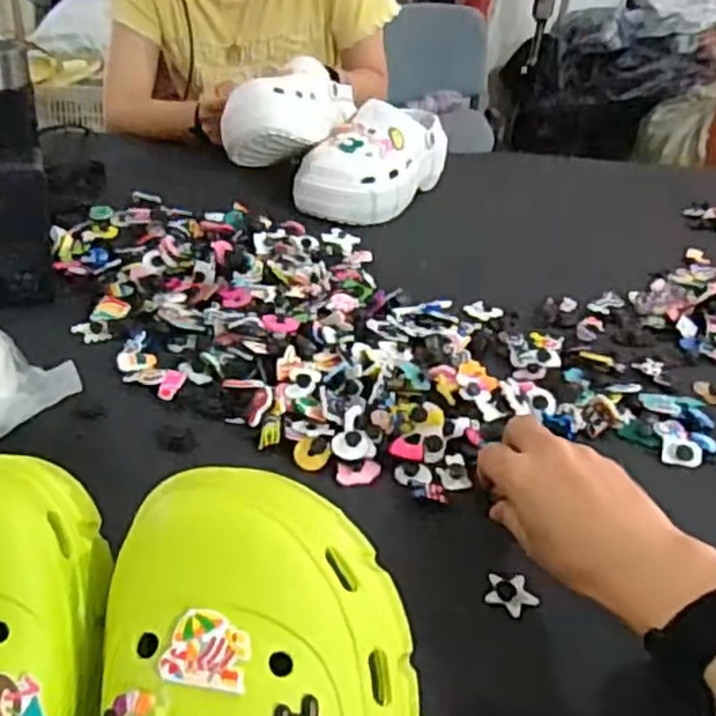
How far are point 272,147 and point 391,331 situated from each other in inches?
12.42

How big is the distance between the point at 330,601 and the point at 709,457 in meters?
0.391

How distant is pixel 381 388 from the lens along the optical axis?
564mm

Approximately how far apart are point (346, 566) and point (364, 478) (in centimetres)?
22.5

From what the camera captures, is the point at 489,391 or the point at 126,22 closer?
the point at 489,391

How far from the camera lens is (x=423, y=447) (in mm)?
536

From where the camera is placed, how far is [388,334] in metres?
0.653

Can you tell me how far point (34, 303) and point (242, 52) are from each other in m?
0.640

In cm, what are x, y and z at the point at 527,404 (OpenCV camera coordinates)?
(12.5, 3.4, 59.0)

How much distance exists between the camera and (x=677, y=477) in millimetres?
562

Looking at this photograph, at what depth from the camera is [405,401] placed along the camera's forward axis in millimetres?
559

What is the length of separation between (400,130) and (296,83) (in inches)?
5.25

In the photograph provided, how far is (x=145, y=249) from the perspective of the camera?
0.736m

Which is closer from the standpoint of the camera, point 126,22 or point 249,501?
point 249,501

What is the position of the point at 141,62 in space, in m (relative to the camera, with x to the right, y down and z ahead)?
(-0.328, -0.448, 1.110)

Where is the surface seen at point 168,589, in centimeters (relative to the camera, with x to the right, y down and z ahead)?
(-6.8, 8.3, 27.3)

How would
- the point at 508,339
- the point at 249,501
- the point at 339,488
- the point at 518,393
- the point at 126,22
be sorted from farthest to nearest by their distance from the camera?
1. the point at 126,22
2. the point at 508,339
3. the point at 518,393
4. the point at 339,488
5. the point at 249,501

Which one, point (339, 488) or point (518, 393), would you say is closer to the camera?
point (339, 488)

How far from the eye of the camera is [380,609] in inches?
11.56

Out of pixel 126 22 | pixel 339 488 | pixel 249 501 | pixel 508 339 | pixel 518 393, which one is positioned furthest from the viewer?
pixel 126 22

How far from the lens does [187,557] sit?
27.7 cm

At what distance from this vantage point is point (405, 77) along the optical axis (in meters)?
2.508

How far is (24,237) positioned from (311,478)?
34.0 cm
